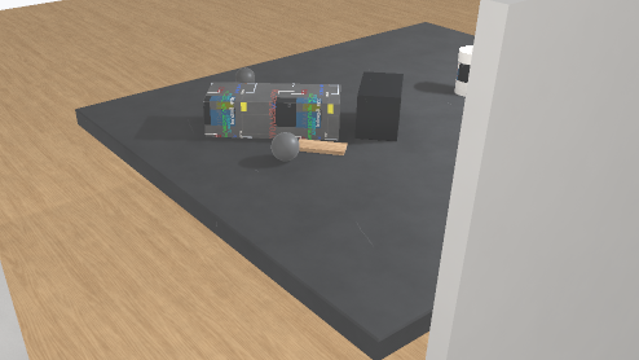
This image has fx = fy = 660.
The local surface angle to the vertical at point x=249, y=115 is 0°.
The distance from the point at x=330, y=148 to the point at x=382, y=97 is 10.3 centimeters.
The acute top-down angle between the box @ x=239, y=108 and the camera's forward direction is 89°.
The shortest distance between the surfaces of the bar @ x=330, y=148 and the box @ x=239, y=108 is 0.8 centimeters.
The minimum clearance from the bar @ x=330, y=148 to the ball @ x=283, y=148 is 1.5 centimeters.
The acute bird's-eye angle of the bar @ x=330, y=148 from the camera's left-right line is 11°.
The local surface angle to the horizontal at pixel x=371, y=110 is 90°.
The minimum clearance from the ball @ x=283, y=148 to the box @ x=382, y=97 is 10.5 centimeters.
